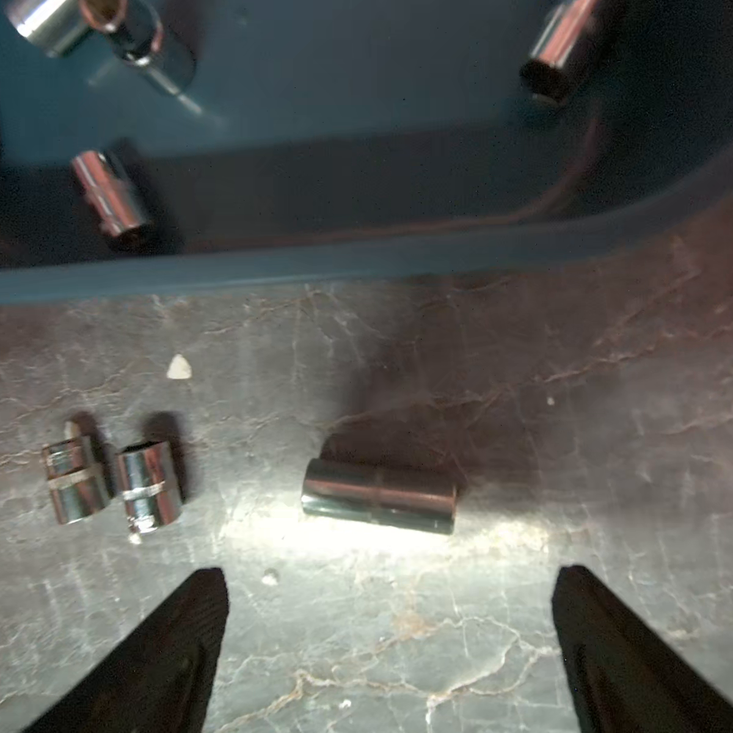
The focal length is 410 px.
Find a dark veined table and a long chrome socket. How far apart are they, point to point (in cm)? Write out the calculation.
Dark veined table: pixel (694, 444), depth ≈ 12.9 cm
Long chrome socket: pixel (380, 499), depth ≈ 13.2 cm
Offset across the image ≈ 10.0 cm
Depth offset = 13.2 - 12.9 = 0.3 cm
Distance = √(offset across the image² + depth offset²) = √(10.0² + 0.3²) = 10.0 cm
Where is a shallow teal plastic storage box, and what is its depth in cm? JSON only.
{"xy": [248, 269], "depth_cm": 7.0}
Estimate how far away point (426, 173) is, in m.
0.126
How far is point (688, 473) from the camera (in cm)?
13.1
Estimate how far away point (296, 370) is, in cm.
14.1
